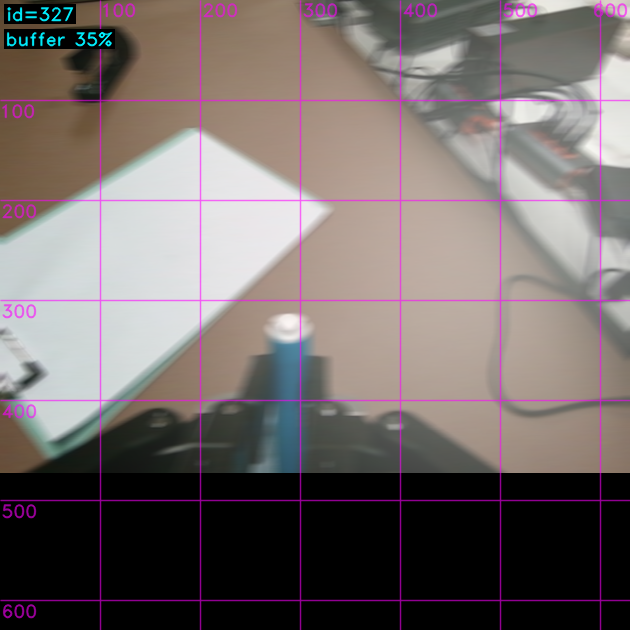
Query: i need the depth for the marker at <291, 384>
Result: It's 0.152 m away.
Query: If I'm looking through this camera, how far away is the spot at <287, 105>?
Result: About 0.539 m.
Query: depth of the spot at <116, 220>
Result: That's 0.400 m.
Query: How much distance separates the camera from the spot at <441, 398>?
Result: 0.299 m.
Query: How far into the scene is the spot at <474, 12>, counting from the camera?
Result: About 0.655 m.
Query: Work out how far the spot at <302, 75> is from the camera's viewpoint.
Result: Depth: 0.589 m.
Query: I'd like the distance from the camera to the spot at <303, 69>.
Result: The depth is 0.597 m.
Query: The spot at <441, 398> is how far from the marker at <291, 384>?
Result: roughly 0.192 m
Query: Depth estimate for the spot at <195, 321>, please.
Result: Depth: 0.332 m.
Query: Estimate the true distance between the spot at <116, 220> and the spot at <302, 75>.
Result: Close to 0.345 m.
